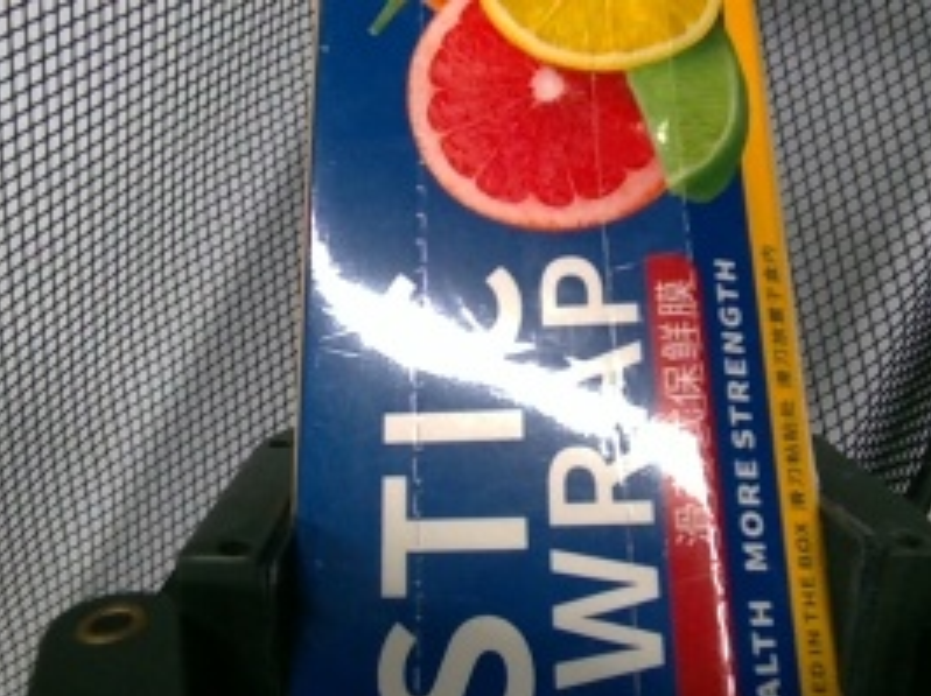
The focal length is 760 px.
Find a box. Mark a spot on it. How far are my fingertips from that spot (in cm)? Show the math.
Where the fingertips would meet: at (531, 463), depth ≈ 11.2 cm
Box: at (568, 680), depth ≈ 7.0 cm
Forward = object depth - fingertip depth = 7.0 - 11.2 = -4.2 cm
Right of the fingertips ≈ 0.0 cm
Down from the fingertips ≈ 1.7 cm
Distance = sqrt(forward^2 + right^2 + down^2) = sqrt((-4.2)^2 + 0.0^2 + 1.7^2) = 4.5 cm
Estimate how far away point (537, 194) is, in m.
0.08
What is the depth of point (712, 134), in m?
0.08
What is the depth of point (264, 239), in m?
0.21
